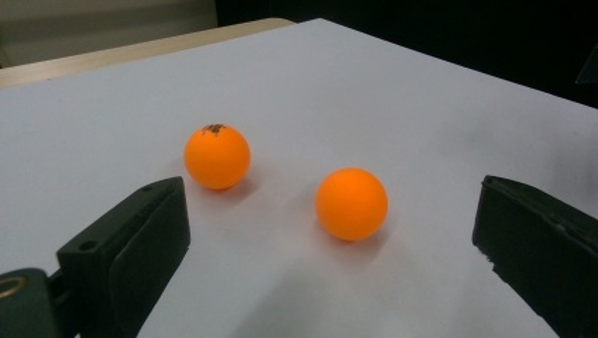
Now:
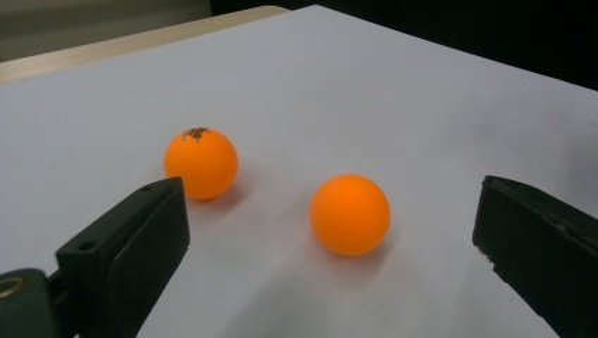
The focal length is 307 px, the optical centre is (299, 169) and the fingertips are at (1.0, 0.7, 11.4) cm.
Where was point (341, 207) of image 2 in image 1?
[344, 195]
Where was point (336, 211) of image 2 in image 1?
[339, 199]
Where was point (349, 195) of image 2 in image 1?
[350, 186]
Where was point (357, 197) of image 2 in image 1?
[358, 189]
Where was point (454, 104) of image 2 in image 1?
[449, 112]
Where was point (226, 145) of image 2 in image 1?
[240, 140]
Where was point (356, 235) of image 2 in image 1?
[357, 220]
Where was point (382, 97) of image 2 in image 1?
[382, 104]
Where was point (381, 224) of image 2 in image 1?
[380, 212]
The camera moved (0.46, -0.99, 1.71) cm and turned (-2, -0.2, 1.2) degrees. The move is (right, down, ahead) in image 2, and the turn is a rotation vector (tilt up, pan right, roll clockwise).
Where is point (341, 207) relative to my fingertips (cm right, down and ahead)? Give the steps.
Match in image 1: (344, 195)
Lens distortion: small
Corrected for the turn = (344, 195) rotated by (2, 0.2, -1.2) degrees = (345, 183)
Parallax in y = 183 - 207 = -24 px
Pixels from centre = 183 - 169 = 14 px
Depth = (focal length * move down - pixels from centre * move ahead) / parallax = (307 * (-0.99) - 14 * 1.71) / (-24) = (-303.93 - 23.94) / (-24) = -327.87 / (-24) = 13.7 cm
Right of the camera = (x - centre x) * depth / focal length = (341 - 299) * 13.7 / 307 = 1.9 cm
Down from the camera = (y - centre y) * depth / focal length = (207 - 169) * 13.7 / 307 = 1.7 cm
Offset = (right, down, depth) - fingertips = (1.9, 1.7, 13.7) - (1.0, 0.7, 11.4) = (0.9, 1.0, 2.3) cm
Between the fingers? no
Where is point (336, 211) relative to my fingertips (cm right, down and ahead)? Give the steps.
Match in image 1: (339, 199)
Lens distortion: small
Corrected for the turn = (339, 199) rotated by (2, 0.2, -1.2) degrees = (340, 187)
Parallax in y = 187 - 211 = -24 px
Pixels from centre = 187 - 169 = 18 px
Depth = (focal length * move down - pixels from centre * move ahead) / parallax = (307 * (-0.99) - 18 * 1.71) / (-24) = (-303.93 - 30.78) / (-24) = -334.71 / (-24) = 13.9 cm
Right of the camera = (x - centre x) * depth / focal length = (336 - 299) * 13.9 / 307 = 1.7 cm
Down from the camera = (y - centre y) * depth / focal length = (211 - 169) * 13.9 / 307 = 1.9 cm
Offset = (right, down, depth) - fingertips = (1.7, 1.9, 13.9) - (1.0, 0.7, 11.4) = (0.7, 1.2, 2.5) cm
Between the fingers? no
